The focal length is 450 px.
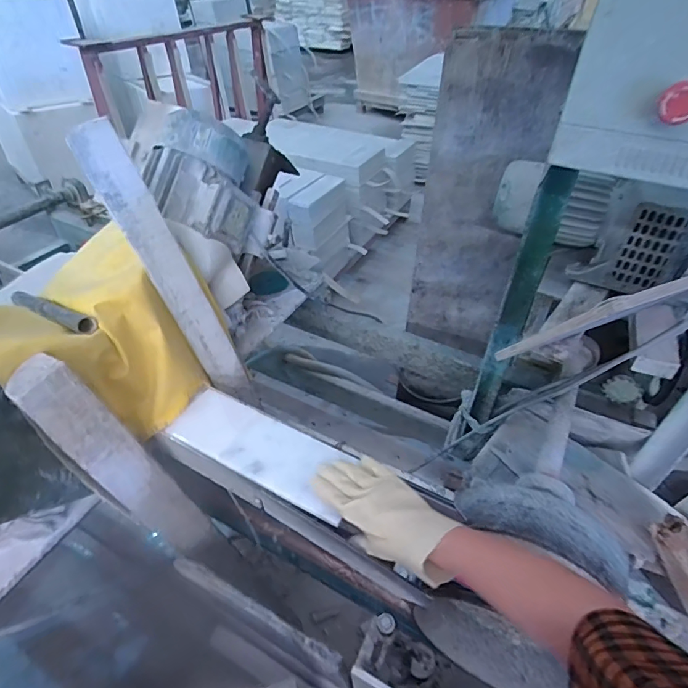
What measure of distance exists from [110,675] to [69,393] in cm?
99.2

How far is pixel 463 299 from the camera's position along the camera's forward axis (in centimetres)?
143.8

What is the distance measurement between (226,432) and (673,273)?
3.018ft

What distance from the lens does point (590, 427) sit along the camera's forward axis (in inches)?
41.20

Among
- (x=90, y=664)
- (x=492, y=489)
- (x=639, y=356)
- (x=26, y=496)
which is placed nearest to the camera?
(x=26, y=496)

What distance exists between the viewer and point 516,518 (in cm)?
63.2

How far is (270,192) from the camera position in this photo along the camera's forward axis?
2.870 ft

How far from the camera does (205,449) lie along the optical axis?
2.221 ft

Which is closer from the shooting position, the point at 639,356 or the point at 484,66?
the point at 639,356

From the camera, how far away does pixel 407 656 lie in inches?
44.79

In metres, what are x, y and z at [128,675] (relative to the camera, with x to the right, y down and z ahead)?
(-0.530, 0.817, 1.114)

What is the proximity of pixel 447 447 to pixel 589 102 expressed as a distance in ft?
2.851

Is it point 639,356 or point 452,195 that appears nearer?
point 639,356

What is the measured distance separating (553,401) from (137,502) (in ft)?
2.792

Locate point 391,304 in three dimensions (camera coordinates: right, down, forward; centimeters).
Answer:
(23.0, -19.1, 220.6)

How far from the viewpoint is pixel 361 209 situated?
2184 millimetres

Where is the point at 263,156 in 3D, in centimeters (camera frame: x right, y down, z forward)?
(-15.5, -36.1, 87.3)

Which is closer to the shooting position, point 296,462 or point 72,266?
point 296,462

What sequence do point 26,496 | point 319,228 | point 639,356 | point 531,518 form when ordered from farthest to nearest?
point 319,228, point 639,356, point 531,518, point 26,496

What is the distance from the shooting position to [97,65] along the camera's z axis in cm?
188.8

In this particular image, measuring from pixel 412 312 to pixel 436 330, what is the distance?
0.115 meters

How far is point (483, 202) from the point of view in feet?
3.876

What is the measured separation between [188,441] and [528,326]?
799 millimetres
